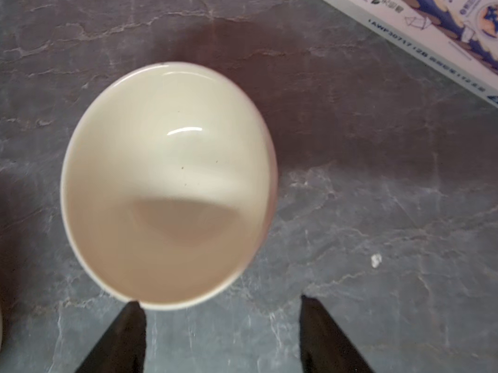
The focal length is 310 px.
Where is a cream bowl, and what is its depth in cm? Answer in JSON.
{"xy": [171, 176], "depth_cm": 21.4}
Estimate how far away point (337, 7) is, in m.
0.218
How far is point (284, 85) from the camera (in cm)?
21.7
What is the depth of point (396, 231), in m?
0.186
